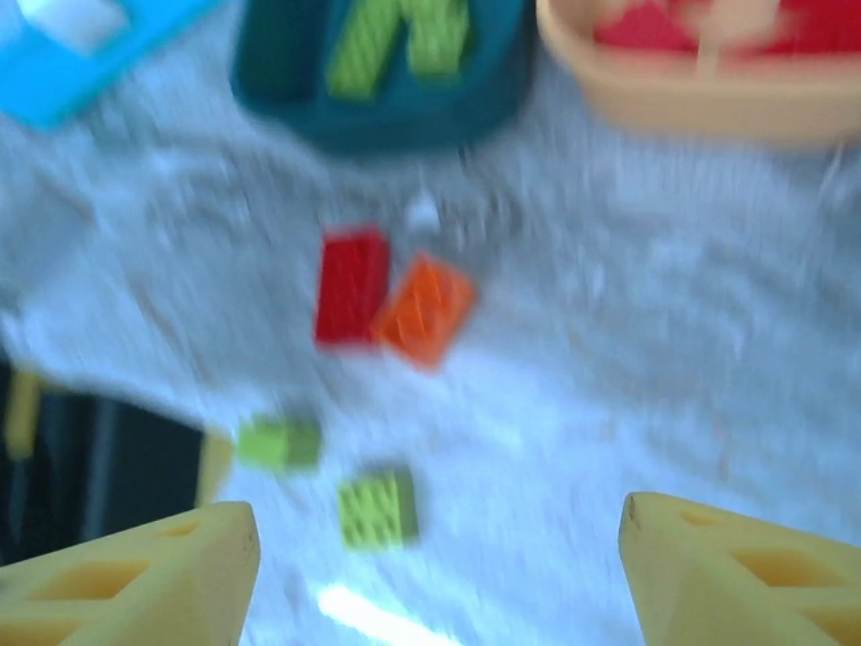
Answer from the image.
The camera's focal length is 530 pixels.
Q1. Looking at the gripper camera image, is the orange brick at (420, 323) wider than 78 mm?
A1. No

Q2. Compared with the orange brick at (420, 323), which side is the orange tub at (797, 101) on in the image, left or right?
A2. Right

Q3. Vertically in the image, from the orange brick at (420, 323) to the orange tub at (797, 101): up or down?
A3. Up

